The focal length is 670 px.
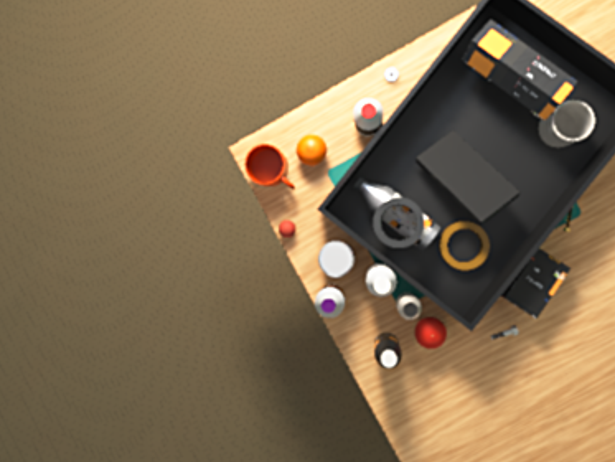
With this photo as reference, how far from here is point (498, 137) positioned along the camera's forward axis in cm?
148.1

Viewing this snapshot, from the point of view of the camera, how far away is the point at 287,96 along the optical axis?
215.2 centimetres

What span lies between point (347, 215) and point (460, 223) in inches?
9.79

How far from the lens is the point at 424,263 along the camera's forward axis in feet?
4.90

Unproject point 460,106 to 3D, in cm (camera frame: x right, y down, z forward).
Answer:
(34.0, -27.6, 148.8)

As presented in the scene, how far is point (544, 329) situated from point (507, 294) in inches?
5.34

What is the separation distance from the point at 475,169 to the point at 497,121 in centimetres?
13.9

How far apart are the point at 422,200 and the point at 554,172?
28.9 cm

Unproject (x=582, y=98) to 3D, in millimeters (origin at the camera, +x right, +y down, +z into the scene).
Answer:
(599, -289, 1465)

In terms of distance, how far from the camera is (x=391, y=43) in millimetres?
2124

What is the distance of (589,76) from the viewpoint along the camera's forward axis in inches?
57.48

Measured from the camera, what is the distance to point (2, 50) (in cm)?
223.9

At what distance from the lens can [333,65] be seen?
7.020 ft

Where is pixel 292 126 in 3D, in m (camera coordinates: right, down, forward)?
(-0.033, -0.239, 1.524)

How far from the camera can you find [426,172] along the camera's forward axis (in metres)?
1.50

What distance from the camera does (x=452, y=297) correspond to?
4.885 feet
